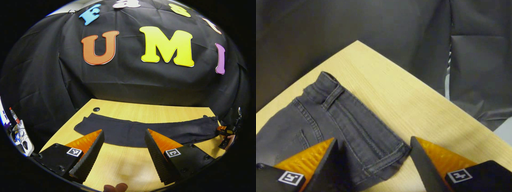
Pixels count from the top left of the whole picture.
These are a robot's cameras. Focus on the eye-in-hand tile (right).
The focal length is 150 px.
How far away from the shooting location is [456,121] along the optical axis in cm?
13.1

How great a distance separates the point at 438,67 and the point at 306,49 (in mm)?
550

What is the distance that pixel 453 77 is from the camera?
70.3 cm

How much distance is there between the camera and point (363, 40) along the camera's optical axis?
373 mm

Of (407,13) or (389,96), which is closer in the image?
(389,96)

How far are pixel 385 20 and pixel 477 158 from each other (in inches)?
16.07

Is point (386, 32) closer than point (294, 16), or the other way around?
point (294, 16)

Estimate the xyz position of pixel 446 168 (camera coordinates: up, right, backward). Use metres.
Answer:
(-0.059, 0.045, -0.085)

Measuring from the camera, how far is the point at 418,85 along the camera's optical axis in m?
0.178

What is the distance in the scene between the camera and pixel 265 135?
19.0cm

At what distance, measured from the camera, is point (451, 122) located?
0.132 meters

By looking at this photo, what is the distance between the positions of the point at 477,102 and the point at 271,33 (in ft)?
3.256

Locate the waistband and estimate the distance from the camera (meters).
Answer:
(328, 89), 0.198 meters

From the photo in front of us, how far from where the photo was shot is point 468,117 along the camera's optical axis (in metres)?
0.129

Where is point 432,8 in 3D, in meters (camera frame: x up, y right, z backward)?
(0.327, 0.171, -0.390)

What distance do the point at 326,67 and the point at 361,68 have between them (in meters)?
0.106

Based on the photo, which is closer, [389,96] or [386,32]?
[389,96]

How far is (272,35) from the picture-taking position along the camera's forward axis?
0.242 metres
